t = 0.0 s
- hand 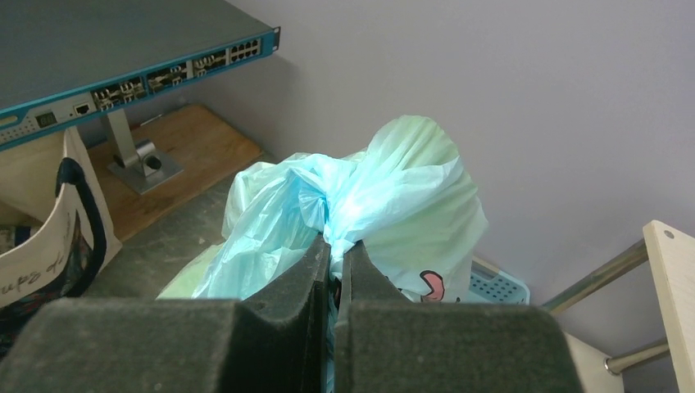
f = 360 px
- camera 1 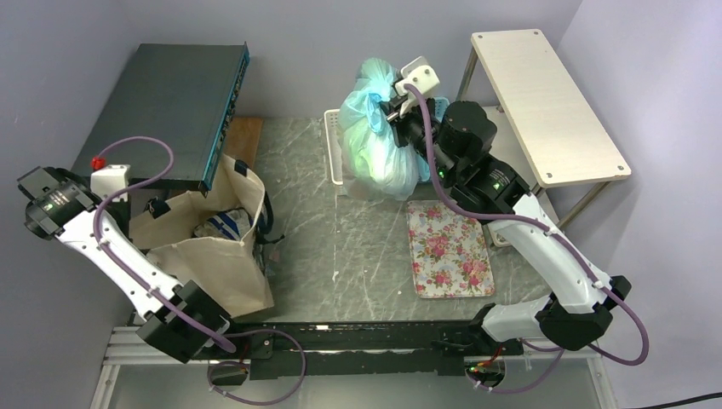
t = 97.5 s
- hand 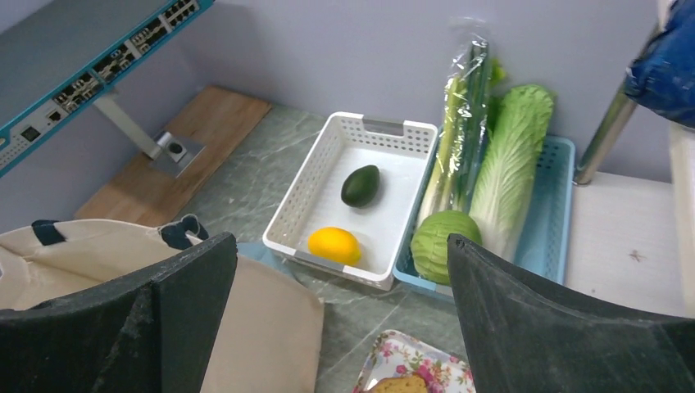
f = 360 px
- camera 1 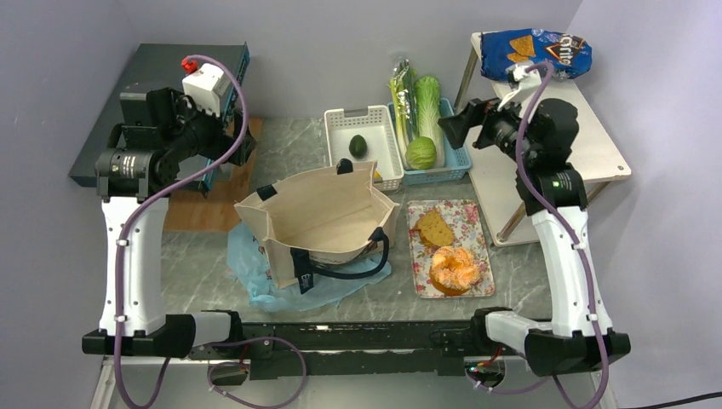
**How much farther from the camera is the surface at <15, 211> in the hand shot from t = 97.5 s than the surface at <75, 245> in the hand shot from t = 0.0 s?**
29.4 cm.

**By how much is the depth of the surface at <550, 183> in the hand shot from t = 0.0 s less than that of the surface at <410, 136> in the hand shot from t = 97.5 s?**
11.6 cm.

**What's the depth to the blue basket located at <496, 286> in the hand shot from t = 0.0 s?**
69.3 cm.

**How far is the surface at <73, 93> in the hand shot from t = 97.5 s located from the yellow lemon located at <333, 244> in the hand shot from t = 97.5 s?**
41.7 cm.

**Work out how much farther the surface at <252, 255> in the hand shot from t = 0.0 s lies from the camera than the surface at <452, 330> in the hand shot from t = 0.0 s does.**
10.4 cm.

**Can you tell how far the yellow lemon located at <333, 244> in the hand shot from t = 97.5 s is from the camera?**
54.6 cm.

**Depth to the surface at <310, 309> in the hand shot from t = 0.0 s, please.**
7.1 cm.

